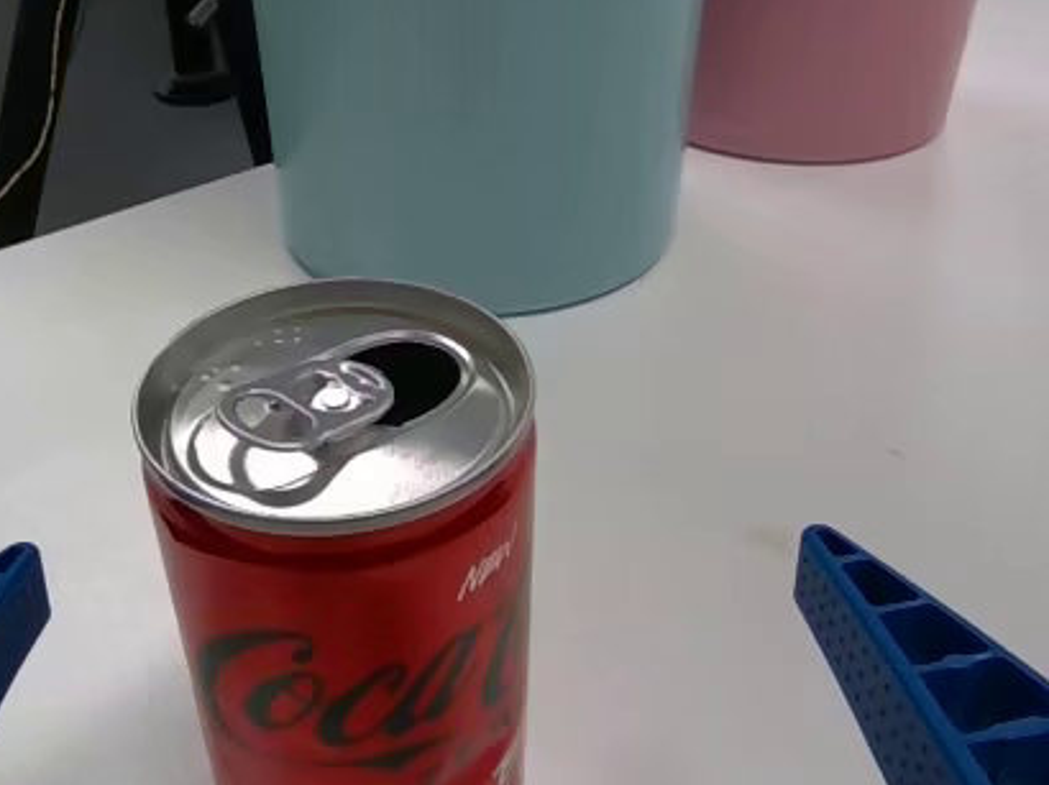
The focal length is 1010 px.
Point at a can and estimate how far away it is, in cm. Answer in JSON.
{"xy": [346, 622], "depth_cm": 11.8}
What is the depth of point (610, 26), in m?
0.28
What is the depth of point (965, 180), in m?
0.41
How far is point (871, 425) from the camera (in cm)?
27.5
